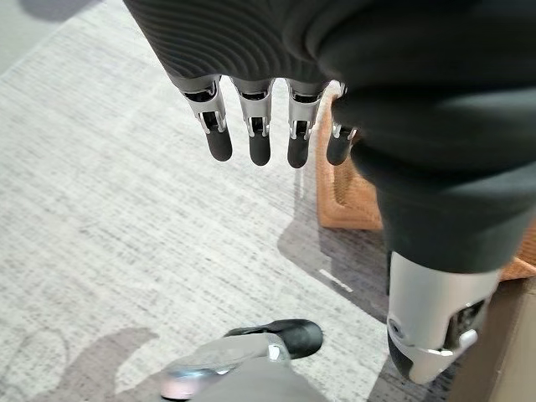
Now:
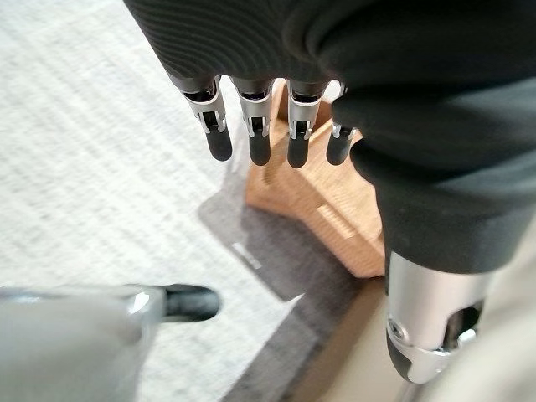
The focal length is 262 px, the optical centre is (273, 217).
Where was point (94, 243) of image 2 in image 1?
[198, 294]
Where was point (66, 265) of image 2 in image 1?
[181, 319]
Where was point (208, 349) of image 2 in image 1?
[321, 386]
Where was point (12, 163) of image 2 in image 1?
[124, 240]
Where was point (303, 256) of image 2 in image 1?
hidden
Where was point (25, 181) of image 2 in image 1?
[137, 252]
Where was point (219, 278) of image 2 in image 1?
[314, 308]
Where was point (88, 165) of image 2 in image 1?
[180, 226]
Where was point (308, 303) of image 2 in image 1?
hidden
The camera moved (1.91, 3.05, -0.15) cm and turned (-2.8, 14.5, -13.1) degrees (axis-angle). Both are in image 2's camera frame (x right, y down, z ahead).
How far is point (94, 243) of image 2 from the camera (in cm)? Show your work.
In image 1: (198, 294)
Lens distortion: small
With the camera's turn undone = (198, 294) rotated by (2.8, -14.5, 13.1) degrees = (104, 260)
Parallax in y = 260 - 243 = 17 px
Pixels from centre = 260 - 217 = 43 px
Depth = (focal length * move down - pixels from centre * move ahead) / parallax = (262 * 3.05 - 43 * (-0.15)) / 17 = (799.1 - (-6.45)) / 17 = 805.55 / 17 = 47.4 cm
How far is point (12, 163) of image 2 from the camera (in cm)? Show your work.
In image 1: (124, 240)
Lens distortion: small
With the camera's turn undone = (124, 240) rotated by (2.8, -14.5, 13.1) degrees = (19, 180)
Parallax in y = 180 - 163 = 17 px
Pixels from centre = 180 - 217 = -37 px
Depth = (focal length * move down - pixels from centre * move ahead) / parallax = (262 * 3.05 - (-37) * (-0.15)) / 17 = (799.1 - 5.55) / 17 = 793.55 / 17 = 46.7 cm
